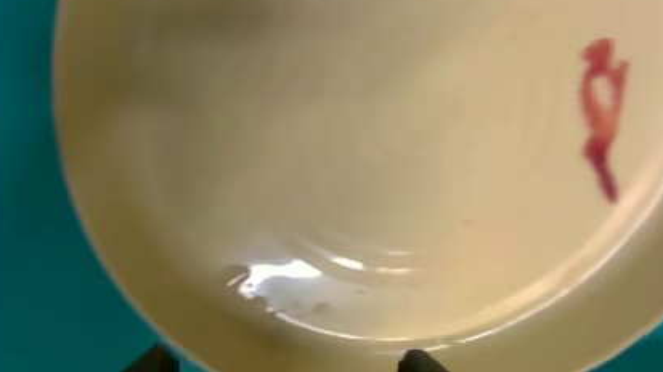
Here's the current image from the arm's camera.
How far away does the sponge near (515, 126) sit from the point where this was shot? I don't see a sponge.
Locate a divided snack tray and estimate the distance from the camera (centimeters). I can't spot any divided snack tray.
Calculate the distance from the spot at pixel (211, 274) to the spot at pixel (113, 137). 5.0 cm
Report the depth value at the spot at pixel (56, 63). 12.9 cm
